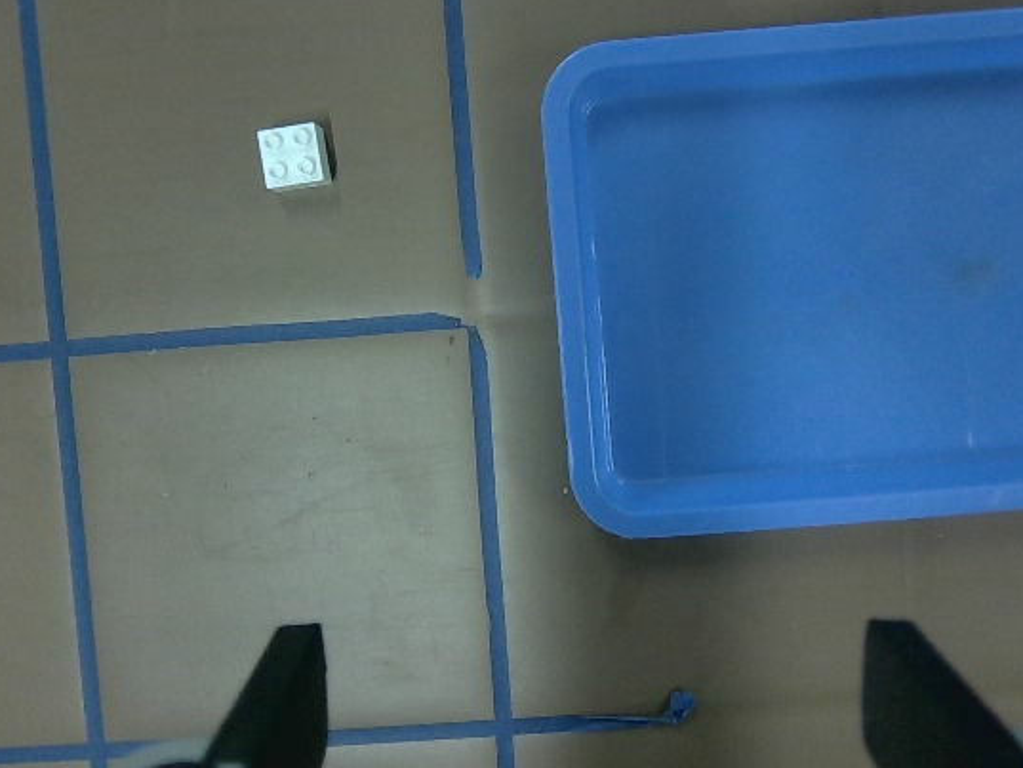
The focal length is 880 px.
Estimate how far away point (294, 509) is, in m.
0.509
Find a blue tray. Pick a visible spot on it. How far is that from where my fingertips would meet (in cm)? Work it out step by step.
Where the fingertips would meet: at (599, 631), depth ≈ 16.0 cm
Blue tray: at (844, 242), depth ≈ 49.5 cm
Ahead = object depth - fingertip depth = 49.5 - 16.0 = 33.5 cm
Right of the fingertips ≈ 16.4 cm
Down from the fingertips ≈ -9.7 cm
Distance = √(ahead² + right² + down²) = √(33.5² + 16.4² + (-9.7)²) = 38.5 cm
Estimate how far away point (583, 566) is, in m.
0.508
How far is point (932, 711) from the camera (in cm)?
12.0
